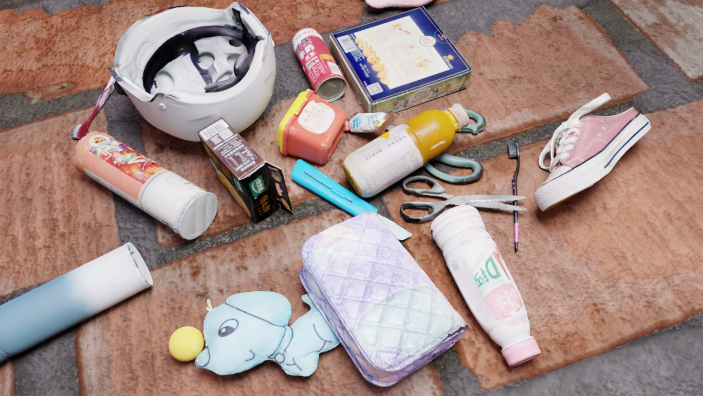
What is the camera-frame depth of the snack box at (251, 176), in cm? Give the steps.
Edges: (215, 121), (292, 213)
True size across the line of sight ≈ 16.4 cm
Size in the image = √((292 - 215)² + (213 - 121)²) = 120 px
Focal length ≈ 500 px
Distance from the camera = focal length · true size / size in the image = 500 · 16.4 / 120 = 68.3 cm
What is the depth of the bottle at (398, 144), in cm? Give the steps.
Edges: (350, 182), (466, 110)
True size across the line of sight ≈ 19.4 cm
Size in the image = √((466 - 350)² + (182 - 110)²) = 137 px
Distance from the camera = focal length · true size / size in the image = 500 · 19.4 / 137 = 70.8 cm
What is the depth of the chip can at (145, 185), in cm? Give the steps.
Edges: (76, 147), (211, 223)
True size across the line of sight ≈ 22.1 cm
Size in the image = √((211 - 76)² + (223 - 147)²) = 155 px
Distance from the camera = focal length · true size / size in the image = 500 · 22.1 / 155 = 71.3 cm
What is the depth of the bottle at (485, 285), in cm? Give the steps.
Edges: (447, 209), (526, 362)
True size across the line of sight ≈ 21.1 cm
Size in the image = √((526 - 447)² + (362 - 209)²) = 172 px
Distance from the camera = focal length · true size / size in the image = 500 · 21.1 / 172 = 61.3 cm
